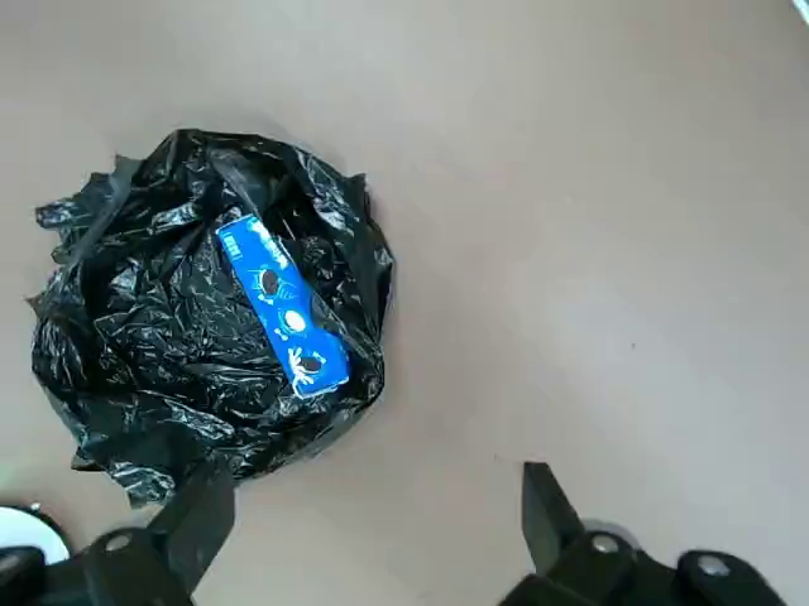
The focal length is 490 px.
the blue packet measured length: 17.6 cm.
width across the black bag: 35.6 cm.
the black bag depth (from camera): 51.9 cm.
real distance the black bag at pixel (158, 369) to the blue packet at pixel (310, 352): 18.7 cm.
